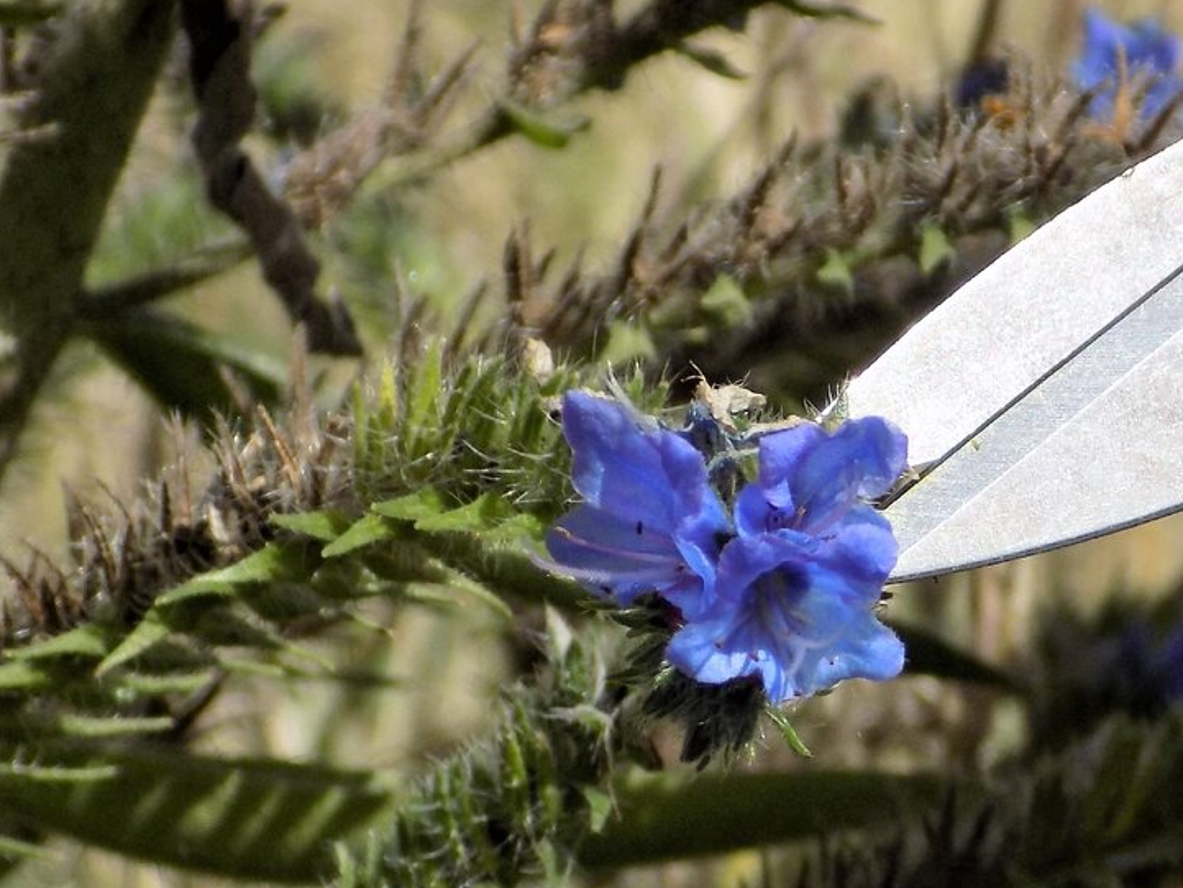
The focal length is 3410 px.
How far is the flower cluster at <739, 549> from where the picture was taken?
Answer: 19.4 cm
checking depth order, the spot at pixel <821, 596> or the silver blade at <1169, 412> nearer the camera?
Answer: The spot at pixel <821, 596>
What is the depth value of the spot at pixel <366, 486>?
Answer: 20.6 cm
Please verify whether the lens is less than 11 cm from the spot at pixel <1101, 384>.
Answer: No
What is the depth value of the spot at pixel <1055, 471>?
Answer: 22.5 cm
